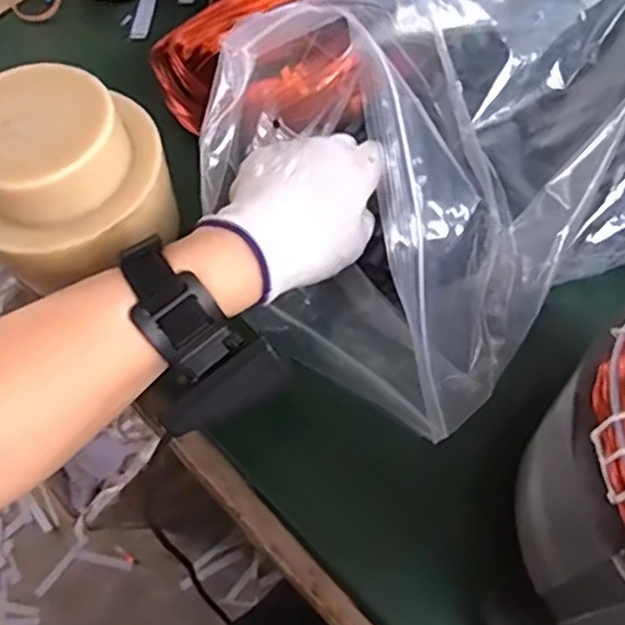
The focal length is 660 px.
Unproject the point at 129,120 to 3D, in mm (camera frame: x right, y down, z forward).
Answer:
(-102, -108, 373)

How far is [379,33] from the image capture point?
376mm

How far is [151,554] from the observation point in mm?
1107

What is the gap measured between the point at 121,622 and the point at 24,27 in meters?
0.875

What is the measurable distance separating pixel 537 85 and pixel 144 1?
38.1cm

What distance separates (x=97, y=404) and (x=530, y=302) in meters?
0.217

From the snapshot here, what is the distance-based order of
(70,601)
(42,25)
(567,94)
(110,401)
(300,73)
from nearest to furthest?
1. (110,401)
2. (567,94)
3. (300,73)
4. (42,25)
5. (70,601)

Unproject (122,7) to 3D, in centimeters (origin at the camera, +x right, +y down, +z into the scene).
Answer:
(-16.9, -27.3, 59.7)

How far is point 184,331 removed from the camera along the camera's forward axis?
0.314 m

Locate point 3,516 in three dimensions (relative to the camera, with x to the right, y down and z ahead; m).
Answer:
(-0.528, 0.350, 1.162)

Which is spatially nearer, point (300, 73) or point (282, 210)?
point (282, 210)

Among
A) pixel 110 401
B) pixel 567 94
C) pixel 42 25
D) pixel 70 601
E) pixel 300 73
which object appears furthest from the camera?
pixel 70 601

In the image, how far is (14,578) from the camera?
111.8 cm

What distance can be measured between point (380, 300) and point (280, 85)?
192 millimetres

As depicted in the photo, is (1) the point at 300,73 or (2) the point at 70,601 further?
(2) the point at 70,601

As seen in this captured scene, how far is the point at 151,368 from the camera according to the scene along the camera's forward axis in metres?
0.321

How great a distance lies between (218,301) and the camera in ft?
1.057

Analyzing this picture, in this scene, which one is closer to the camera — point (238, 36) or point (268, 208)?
point (268, 208)

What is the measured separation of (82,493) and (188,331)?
0.773 m

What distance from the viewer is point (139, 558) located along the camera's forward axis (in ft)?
3.637

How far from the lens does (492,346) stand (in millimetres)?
333

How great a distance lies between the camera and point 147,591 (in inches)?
42.37

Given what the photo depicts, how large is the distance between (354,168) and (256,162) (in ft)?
0.183
